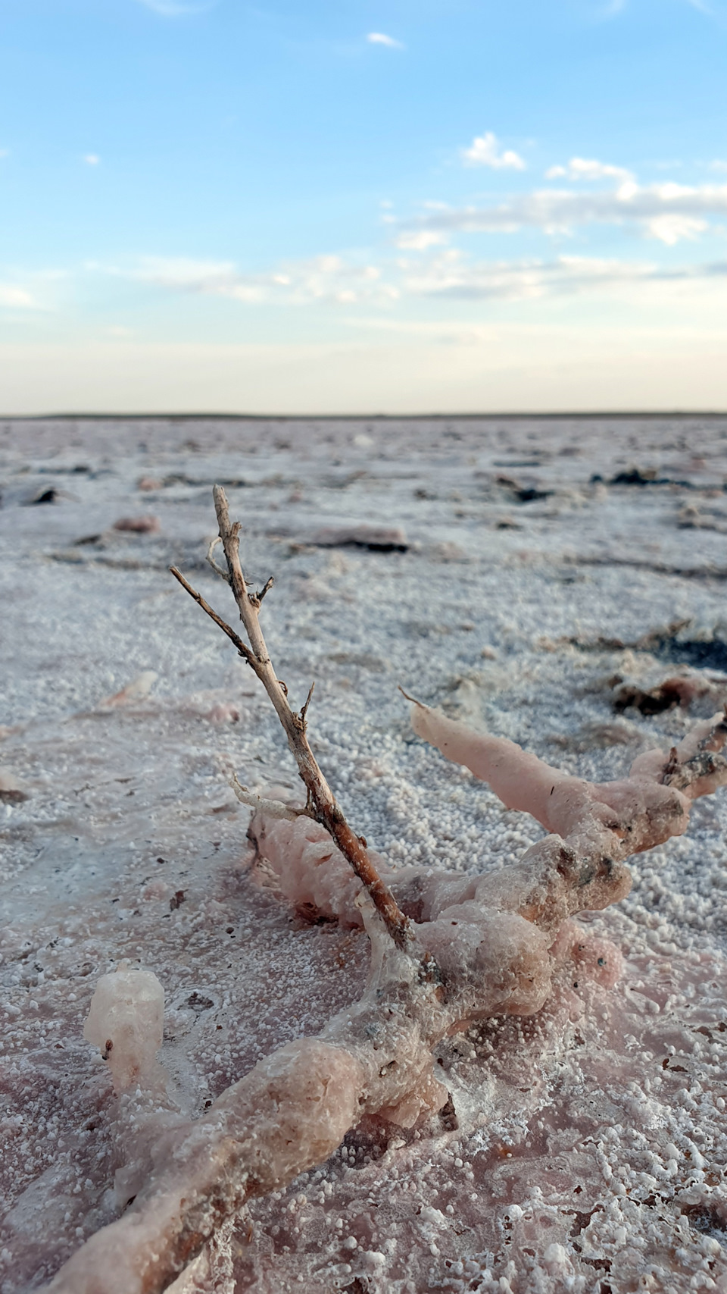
Pick the nearer of pixel (310, 884) and pixel (391, 1027).
pixel (391, 1027)
Pick the nearer of pixel (564, 988) and the salt crystal at pixel (128, 1026).
salt crystal at pixel (128, 1026)
how far between the upright stick at pixel (294, 722) and the salt crystal at pixel (128, 1026)
Answer in cm. Leave out the unit.
10.7
i need the depth for pixel (580, 1098)
Answer in cm. Leave out the unit.
33.5
Is the upright stick less than 40cm from the camera? True or false?
true
Pixel (580, 1098) from pixel (391, 1027), distance, in cm? Leave out the unit.
7.5
Kindly provide the distance between pixel (564, 988) and pixel (310, 884). Answer in cm. Leave out the unit.
10.0
